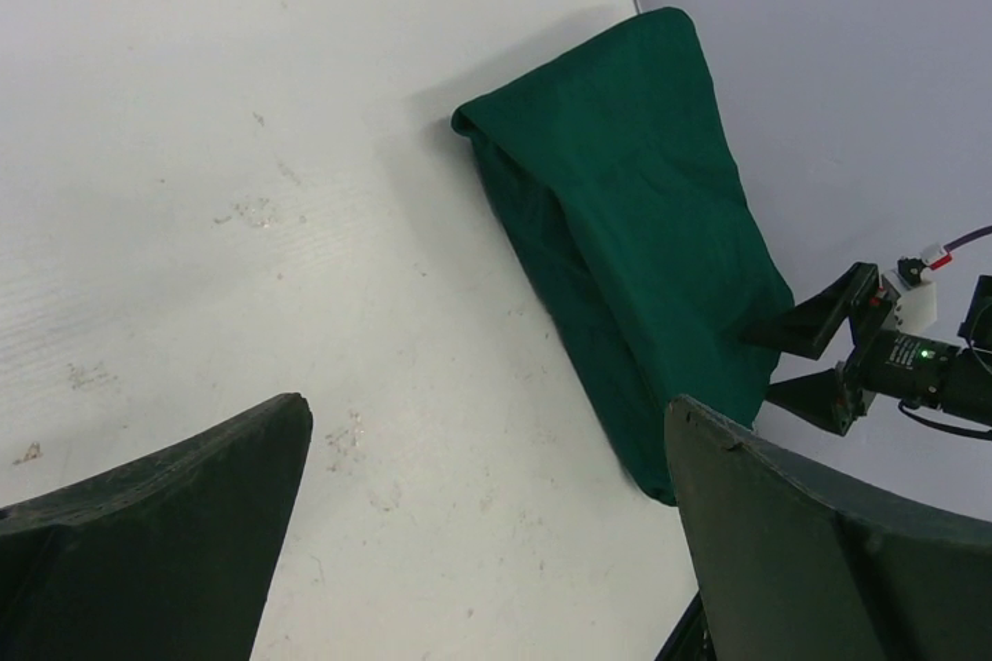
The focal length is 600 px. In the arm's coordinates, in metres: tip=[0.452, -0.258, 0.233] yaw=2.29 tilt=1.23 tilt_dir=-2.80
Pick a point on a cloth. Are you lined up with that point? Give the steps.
Cloth: at (604, 157)
Going straight down, the gripper lands at: (189, 422)
Gap right in the image: about 0.254 m
Gap up in the image: about 0.211 m
Image right, in the arm's axes = (cos(yaw), sin(yaw)) = (cos(2.29), sin(2.29)) = (-0.659, 0.752)
Image up, in the arm's axes = (-sin(yaw), cos(yaw)) = (-0.752, -0.659)
Move = gap right * image right + gap up * image up = 0.254 * (-0.659, 0.752) + 0.211 * (-0.752, -0.659) = (-0.326, 0.052) m
Target = tip + move = (0.452, -0.258) + (-0.326, 0.052) = (0.126, -0.206) m
Length of the move = sqrt((-0.326)^2 + 0.052^2) = 0.330 m
Lined up (within 0.02 m)? 0.330 >= 0.02, so no
